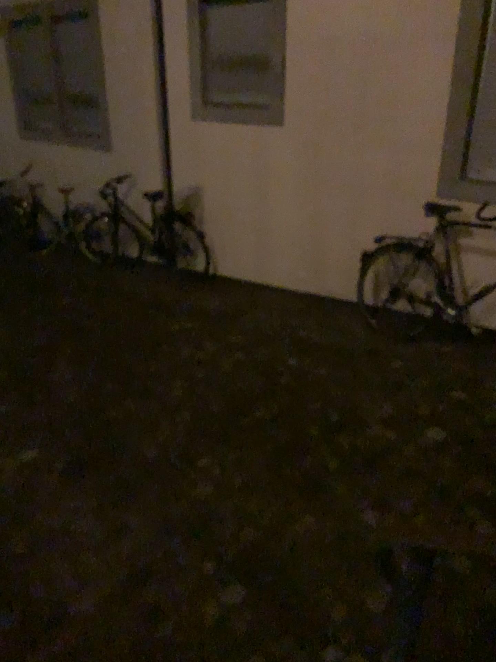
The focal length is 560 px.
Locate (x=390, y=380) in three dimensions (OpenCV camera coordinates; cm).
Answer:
(92, 36, 358)

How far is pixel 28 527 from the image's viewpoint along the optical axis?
246cm

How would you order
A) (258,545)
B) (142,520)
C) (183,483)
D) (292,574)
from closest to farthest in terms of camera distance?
(292,574)
(258,545)
(142,520)
(183,483)

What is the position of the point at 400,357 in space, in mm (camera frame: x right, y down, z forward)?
(1070, 231, 3871)

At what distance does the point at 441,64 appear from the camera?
366 centimetres

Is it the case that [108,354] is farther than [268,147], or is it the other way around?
[268,147]

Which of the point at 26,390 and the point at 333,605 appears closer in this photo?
the point at 333,605

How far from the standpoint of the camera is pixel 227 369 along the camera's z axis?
388cm

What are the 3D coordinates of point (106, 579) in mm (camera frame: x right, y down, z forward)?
(-550, 995, 2164)

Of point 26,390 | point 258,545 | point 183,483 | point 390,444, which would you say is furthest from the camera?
point 26,390

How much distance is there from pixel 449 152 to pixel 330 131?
3.18ft

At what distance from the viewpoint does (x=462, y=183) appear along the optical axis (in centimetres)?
385

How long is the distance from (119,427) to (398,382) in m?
1.75

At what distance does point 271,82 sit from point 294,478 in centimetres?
333

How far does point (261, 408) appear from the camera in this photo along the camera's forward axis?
3348 millimetres

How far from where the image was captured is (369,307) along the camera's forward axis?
4.62 metres

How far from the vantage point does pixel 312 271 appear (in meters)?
4.94

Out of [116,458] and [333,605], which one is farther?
[116,458]

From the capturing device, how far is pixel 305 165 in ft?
15.2

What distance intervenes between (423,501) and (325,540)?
51cm

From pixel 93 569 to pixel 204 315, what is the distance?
9.59ft

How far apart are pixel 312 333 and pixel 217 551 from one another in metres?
2.34

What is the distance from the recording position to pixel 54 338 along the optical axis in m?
4.48
